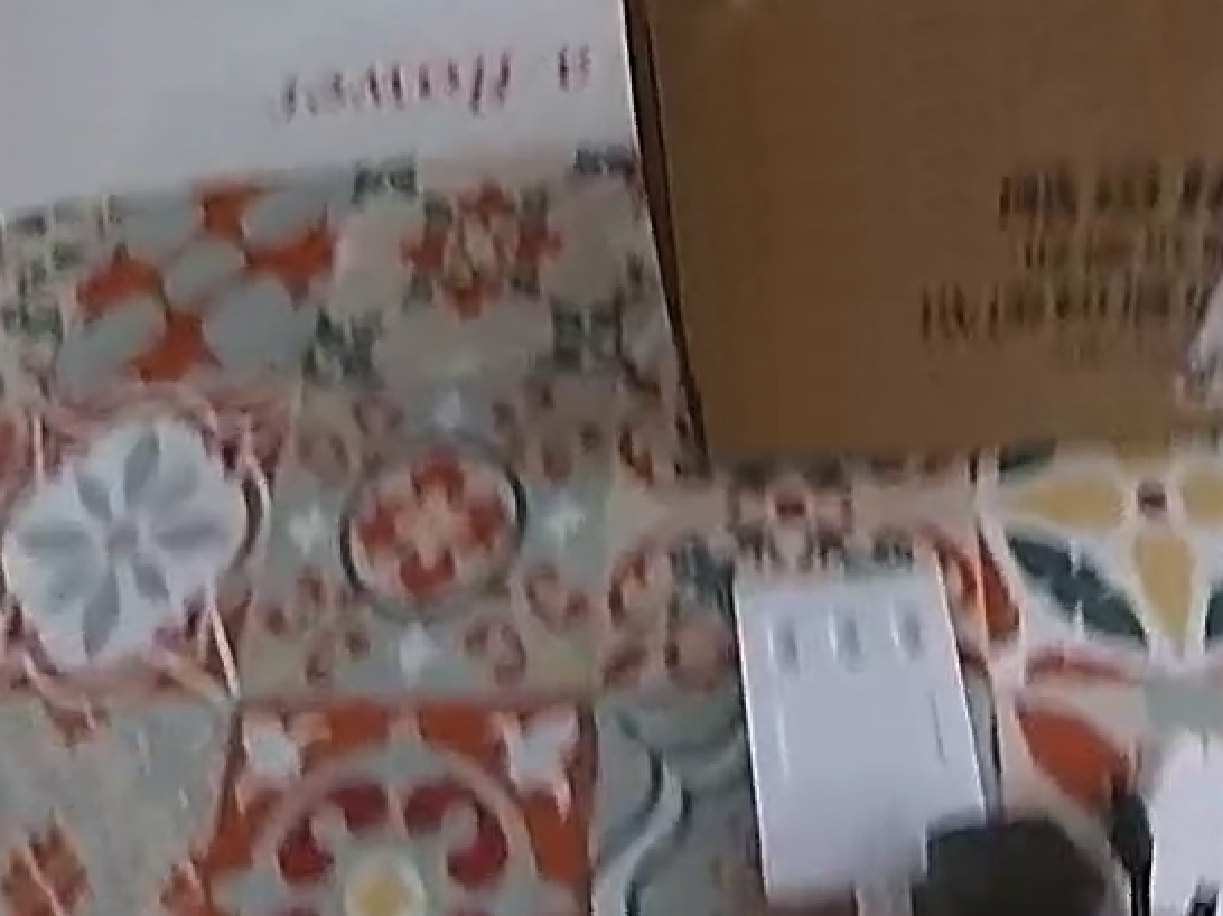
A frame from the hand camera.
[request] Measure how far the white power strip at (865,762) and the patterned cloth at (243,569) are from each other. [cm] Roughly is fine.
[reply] They're about 18 cm apart.
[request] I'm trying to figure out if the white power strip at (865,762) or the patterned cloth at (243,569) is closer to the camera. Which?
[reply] The white power strip, I think.
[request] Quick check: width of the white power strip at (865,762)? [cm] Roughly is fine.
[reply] Close to 5 cm.
